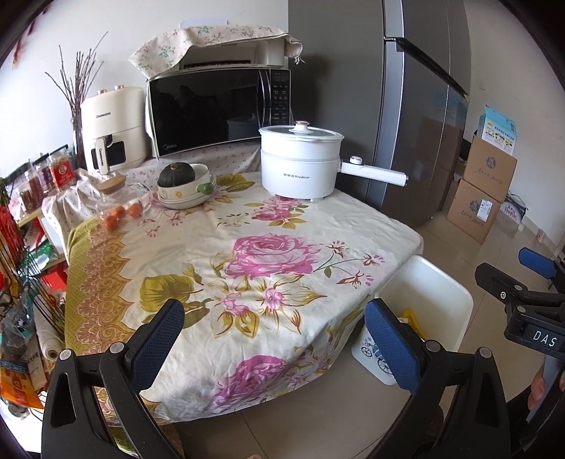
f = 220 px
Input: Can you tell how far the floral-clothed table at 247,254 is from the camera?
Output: The distance between the lens and the floral-clothed table at 247,254 is 403 mm.
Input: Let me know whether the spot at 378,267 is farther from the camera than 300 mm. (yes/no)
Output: Yes.
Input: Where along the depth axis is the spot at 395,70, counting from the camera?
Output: The camera is separated from the spot at 395,70 by 419 mm.
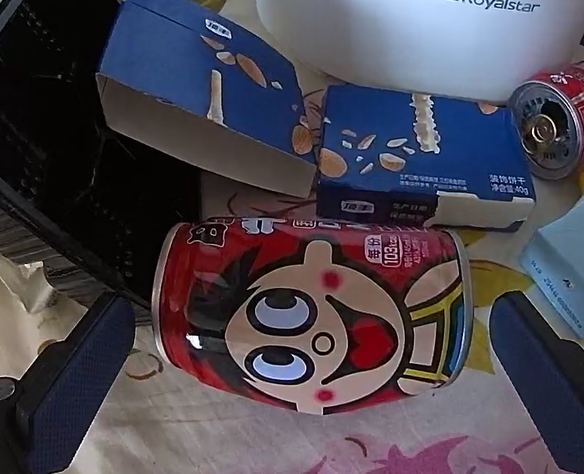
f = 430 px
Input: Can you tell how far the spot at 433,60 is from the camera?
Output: The distance between the lens and the spot at 433,60 is 175 mm.
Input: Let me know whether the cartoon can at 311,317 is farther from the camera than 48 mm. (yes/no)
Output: Yes.
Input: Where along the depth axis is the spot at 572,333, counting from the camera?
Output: The camera is separated from the spot at 572,333 by 147 mm.
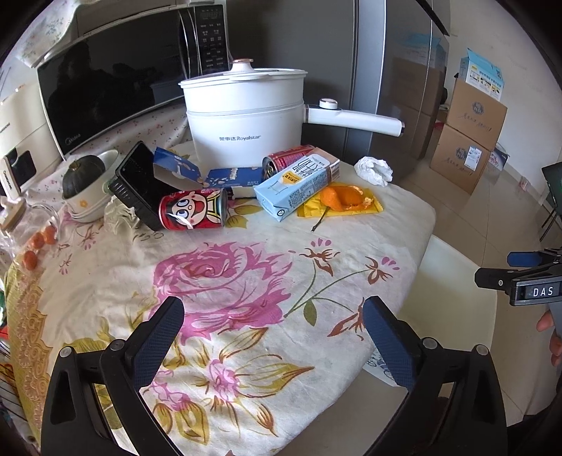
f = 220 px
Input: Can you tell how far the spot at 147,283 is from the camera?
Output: The distance between the lens and the spot at 147,283 is 229 mm.
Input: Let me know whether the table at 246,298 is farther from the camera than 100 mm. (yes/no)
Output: Yes.
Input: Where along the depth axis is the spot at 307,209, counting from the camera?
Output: The camera is separated from the spot at 307,209 by 296 mm.
